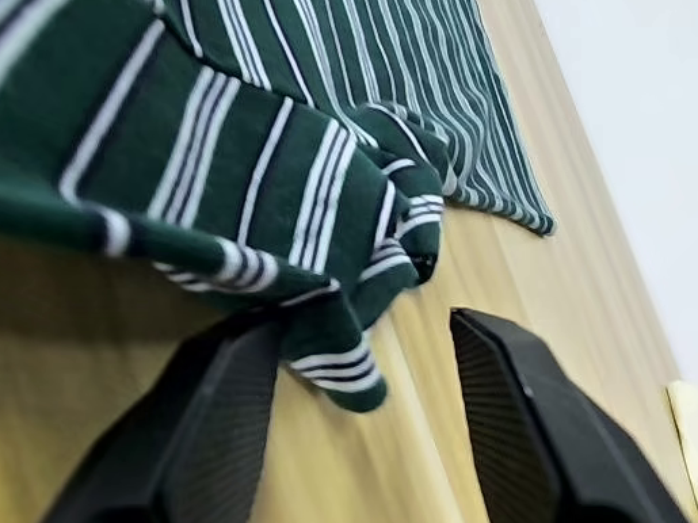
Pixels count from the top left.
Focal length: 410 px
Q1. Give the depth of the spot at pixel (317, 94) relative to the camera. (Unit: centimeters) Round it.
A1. Approximately 15 centimeters.

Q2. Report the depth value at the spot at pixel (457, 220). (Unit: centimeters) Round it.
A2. Approximately 22 centimeters.

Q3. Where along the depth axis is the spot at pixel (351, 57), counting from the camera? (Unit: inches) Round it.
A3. Approximately 7 inches.

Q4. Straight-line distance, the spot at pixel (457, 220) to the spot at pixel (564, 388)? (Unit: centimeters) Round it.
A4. Approximately 17 centimeters.

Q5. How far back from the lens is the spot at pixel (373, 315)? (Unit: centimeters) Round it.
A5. Approximately 12 centimeters.

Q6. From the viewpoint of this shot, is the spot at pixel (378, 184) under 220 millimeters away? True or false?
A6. True.

